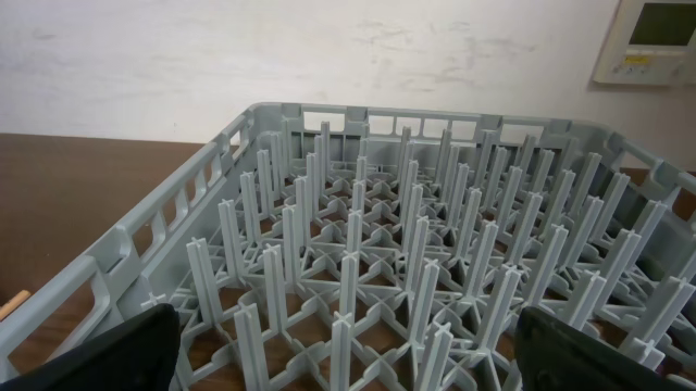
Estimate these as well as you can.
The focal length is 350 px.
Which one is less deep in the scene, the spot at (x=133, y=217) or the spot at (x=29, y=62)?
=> spot at (x=133, y=217)
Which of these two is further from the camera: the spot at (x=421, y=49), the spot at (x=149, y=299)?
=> spot at (x=421, y=49)
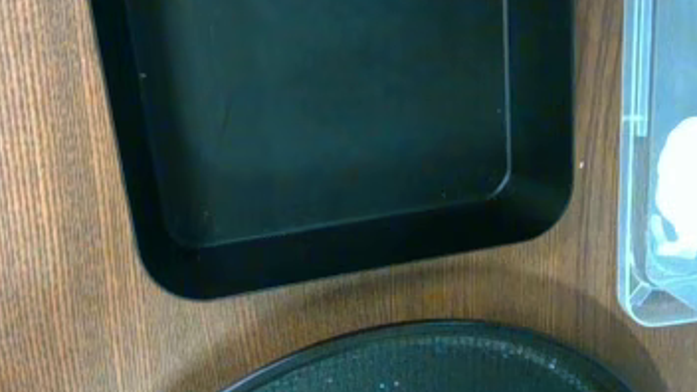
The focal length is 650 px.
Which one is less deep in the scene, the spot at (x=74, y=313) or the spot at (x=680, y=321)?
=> spot at (x=74, y=313)
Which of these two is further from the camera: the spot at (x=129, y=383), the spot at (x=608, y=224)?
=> spot at (x=608, y=224)
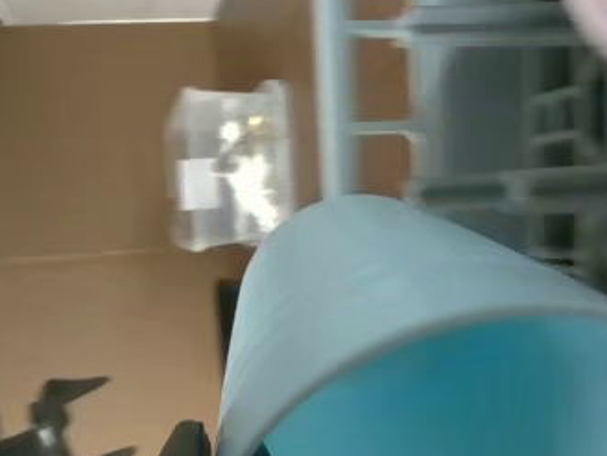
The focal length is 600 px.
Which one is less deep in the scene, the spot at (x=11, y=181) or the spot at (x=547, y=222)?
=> spot at (x=547, y=222)
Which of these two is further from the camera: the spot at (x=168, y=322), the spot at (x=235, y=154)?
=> spot at (x=168, y=322)
